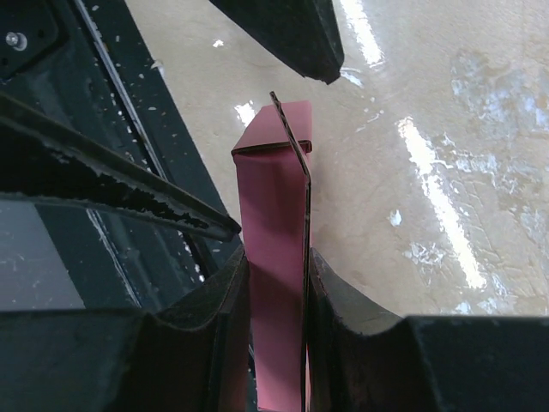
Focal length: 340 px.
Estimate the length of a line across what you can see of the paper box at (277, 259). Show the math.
Real size ≈ 2.1 cm
Endpoints: (248, 262), (307, 256)
Size in pixels = √((307 − 248)² + (262 − 256)²) = 59 px
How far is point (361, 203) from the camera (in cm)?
23.2
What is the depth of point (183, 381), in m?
0.052
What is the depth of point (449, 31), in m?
0.206
